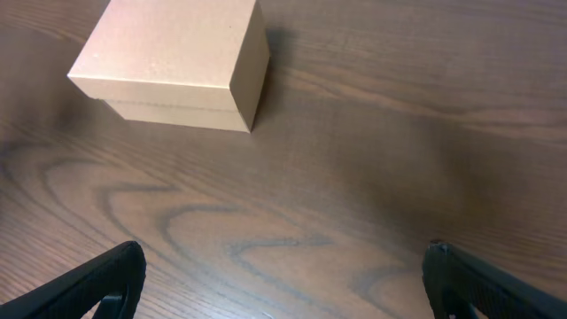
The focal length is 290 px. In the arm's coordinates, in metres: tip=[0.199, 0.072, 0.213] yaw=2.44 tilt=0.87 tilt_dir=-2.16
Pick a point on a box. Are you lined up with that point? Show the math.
Box: pixel (172, 61)
Spot straight below the gripper: (310, 283)
Gap right in the picture ≈ -0.133 m
Gap up in the picture ≈ 0.213 m
Picture right, in the arm's axes = (cos(yaw), sin(yaw)) = (cos(2.44), sin(2.44)) = (-0.764, 0.645)
Picture up, in the arm's axes = (-sin(yaw), cos(yaw)) = (-0.645, -0.764)
Move = gap right × picture right + gap up × picture up = -0.133 × (-0.764, 0.645) + 0.213 × (-0.645, -0.764) = (-0.036, -0.249) m
Target = tip + move = (0.199, 0.072) + (-0.036, -0.249) = (0.163, -0.177) m
Distance to move = √((-0.036)² + (-0.249)²) = 0.252 m
Lined up (within 0.02 m)? 0.252 ≥ 0.02, so no
